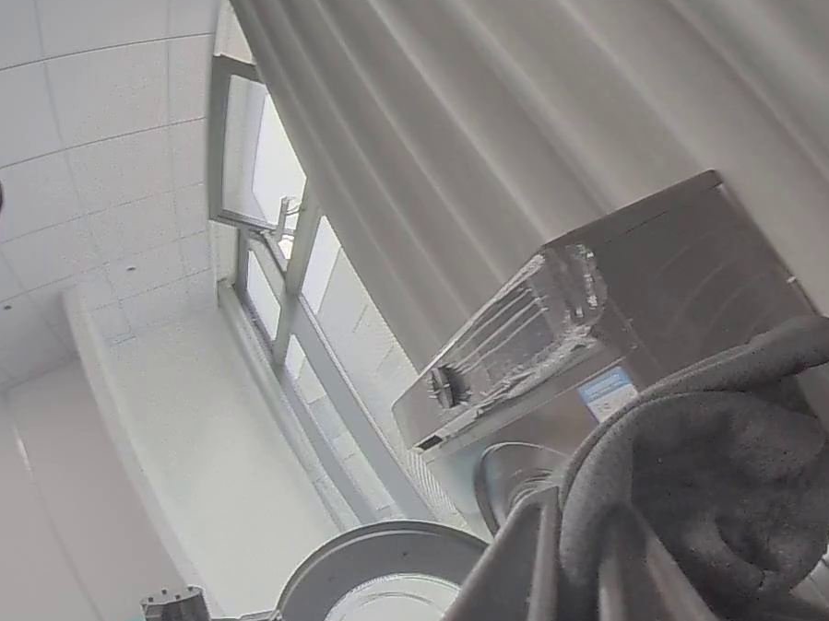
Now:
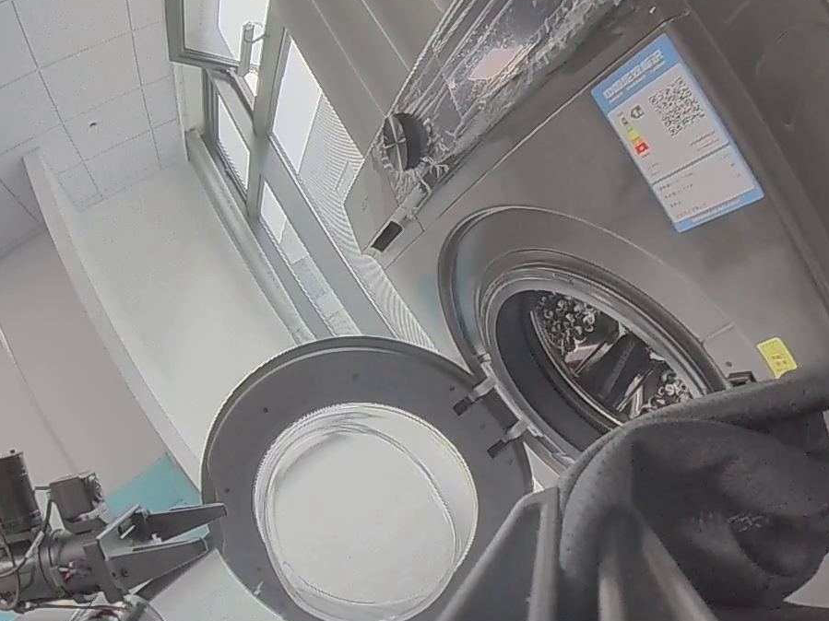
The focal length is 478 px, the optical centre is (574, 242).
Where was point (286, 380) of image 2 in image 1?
[349, 554]
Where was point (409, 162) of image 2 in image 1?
[452, 402]
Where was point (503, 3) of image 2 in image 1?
[518, 326]
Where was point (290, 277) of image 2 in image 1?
[310, 422]
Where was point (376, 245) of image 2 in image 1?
[421, 445]
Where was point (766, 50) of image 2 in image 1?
[698, 344]
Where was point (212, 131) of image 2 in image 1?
[242, 282]
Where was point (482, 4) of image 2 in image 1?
[503, 320]
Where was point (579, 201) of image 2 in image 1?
[575, 448]
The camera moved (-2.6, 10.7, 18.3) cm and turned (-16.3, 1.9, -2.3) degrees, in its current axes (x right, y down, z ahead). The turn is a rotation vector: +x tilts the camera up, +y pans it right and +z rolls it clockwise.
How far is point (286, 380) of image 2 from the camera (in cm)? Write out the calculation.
Same point in image 1: (349, 554)
Lens distortion: too large to triangulate
Estimated depth ≈ 54.1 cm
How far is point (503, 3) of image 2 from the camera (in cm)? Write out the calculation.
Same point in image 1: (518, 326)
Lens distortion: too large to triangulate
Estimated depth ≈ 30.4 cm
